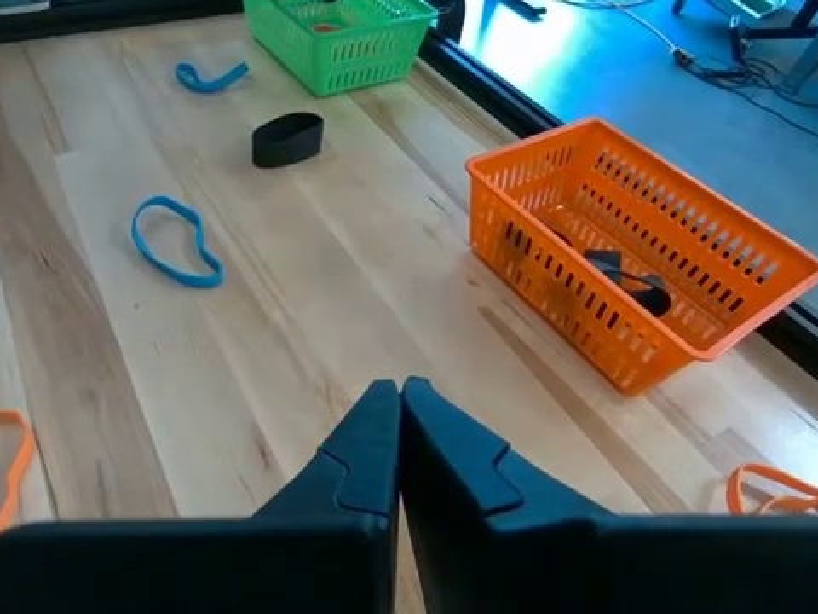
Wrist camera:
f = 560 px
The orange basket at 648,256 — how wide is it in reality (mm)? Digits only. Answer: 153
